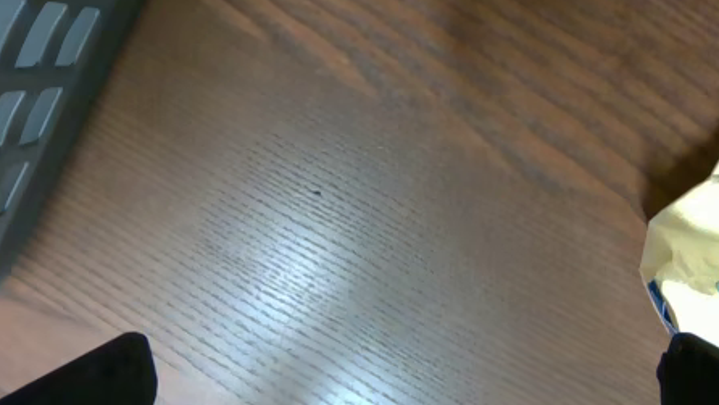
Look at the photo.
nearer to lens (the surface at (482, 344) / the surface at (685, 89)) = the surface at (685, 89)
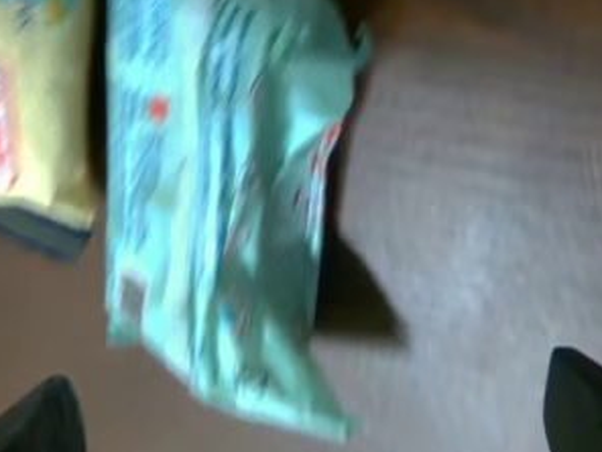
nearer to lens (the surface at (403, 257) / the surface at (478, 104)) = the surface at (478, 104)
